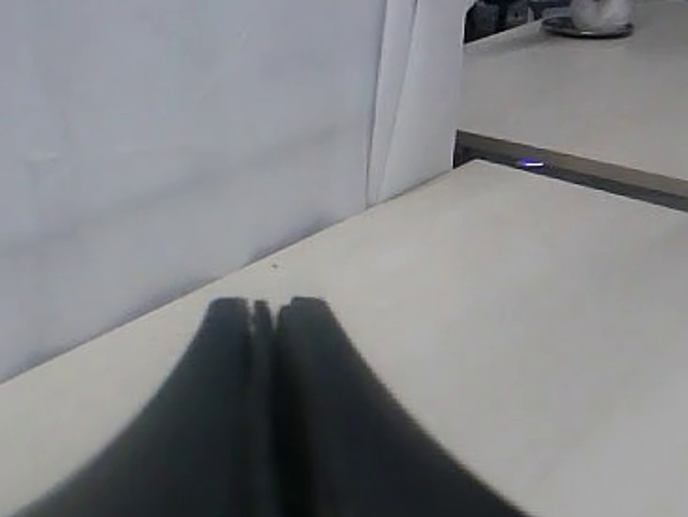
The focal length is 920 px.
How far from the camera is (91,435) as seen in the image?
2.443 feet

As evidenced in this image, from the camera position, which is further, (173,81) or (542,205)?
(542,205)

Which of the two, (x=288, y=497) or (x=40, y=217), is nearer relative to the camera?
(x=288, y=497)

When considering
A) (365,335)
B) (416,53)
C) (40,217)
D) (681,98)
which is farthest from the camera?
(681,98)

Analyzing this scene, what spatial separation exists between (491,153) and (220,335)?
4.406 feet

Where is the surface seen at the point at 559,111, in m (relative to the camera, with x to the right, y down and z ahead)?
(0.350, -0.240, 1.520)

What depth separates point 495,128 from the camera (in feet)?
4.74

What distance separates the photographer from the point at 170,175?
0.89 meters

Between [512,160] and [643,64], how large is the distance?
54.4 cm

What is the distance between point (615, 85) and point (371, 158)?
0.71 m

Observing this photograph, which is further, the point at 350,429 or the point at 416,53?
the point at 416,53

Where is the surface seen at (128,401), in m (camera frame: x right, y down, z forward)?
(-0.181, 0.120, 0.787)

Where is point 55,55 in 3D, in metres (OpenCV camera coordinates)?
(-0.242, -0.169, 0.751)

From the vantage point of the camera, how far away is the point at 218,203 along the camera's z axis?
3.142 feet

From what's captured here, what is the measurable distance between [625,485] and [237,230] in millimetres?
468

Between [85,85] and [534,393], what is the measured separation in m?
0.46

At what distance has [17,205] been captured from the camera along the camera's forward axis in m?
0.77

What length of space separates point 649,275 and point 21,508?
653mm

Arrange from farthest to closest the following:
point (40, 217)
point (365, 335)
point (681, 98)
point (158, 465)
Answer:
point (681, 98) → point (365, 335) → point (40, 217) → point (158, 465)

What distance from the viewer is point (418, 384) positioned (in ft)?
2.67

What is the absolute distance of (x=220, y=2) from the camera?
0.87 m

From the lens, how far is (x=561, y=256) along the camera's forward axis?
1.03 meters

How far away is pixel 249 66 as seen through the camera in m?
0.93
